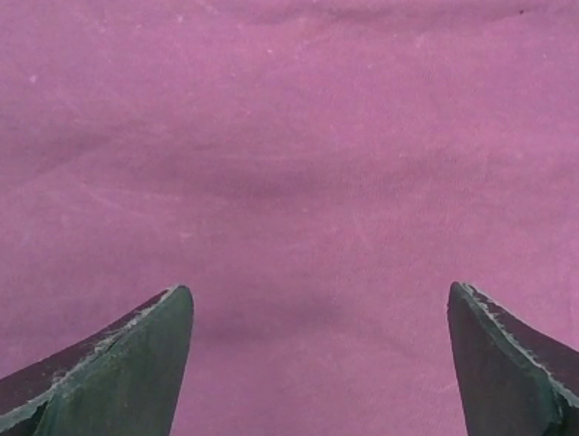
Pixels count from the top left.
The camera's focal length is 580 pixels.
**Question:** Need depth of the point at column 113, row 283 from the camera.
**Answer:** 22.0 cm

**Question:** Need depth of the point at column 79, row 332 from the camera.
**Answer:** 21.9 cm

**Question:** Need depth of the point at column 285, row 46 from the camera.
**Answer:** 22.5 cm

